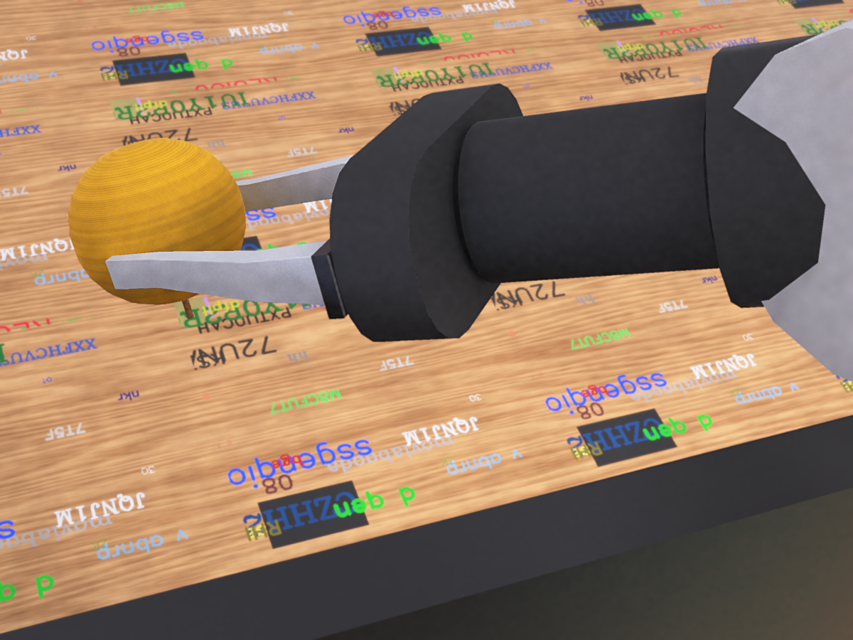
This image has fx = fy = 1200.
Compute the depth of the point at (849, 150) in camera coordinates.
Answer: roughly 11.7 inches
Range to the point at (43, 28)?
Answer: roughly 68.6 inches
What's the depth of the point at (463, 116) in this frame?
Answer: roughly 14.9 inches
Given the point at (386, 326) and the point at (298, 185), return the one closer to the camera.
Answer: the point at (386, 326)
